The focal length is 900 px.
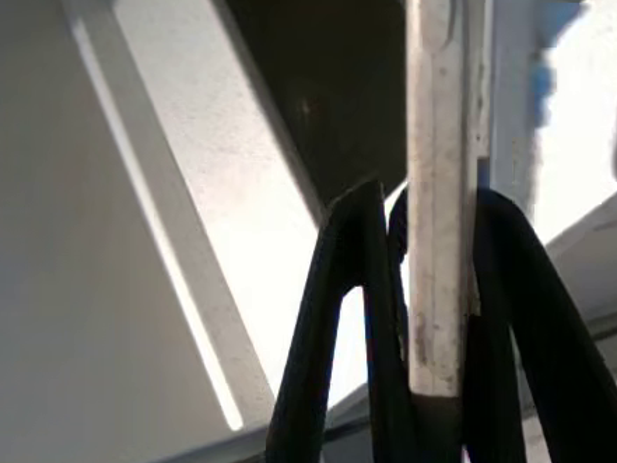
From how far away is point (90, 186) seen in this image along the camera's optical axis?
89.4 cm

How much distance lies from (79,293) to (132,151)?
0.157 m

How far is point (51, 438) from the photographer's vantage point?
29.38 inches

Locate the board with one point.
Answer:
(434, 13)

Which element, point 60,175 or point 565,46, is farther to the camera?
point 60,175

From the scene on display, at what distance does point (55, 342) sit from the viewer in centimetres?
79.3

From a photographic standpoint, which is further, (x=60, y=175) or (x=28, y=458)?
(x=60, y=175)

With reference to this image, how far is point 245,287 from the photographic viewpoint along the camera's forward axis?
0.830 metres

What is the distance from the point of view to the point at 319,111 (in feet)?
2.704

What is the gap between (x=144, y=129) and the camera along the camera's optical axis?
0.917 m

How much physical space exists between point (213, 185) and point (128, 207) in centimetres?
10.5

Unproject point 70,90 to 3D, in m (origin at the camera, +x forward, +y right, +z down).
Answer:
(0.941, -0.243, -0.145)

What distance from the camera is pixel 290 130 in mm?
795

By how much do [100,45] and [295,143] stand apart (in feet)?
0.963

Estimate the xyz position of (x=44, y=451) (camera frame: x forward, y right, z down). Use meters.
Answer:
(0.738, -0.213, 0.177)

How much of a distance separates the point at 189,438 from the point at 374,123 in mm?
330

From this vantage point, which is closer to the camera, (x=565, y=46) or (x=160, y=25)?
(x=565, y=46)

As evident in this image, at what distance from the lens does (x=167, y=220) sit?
862 millimetres
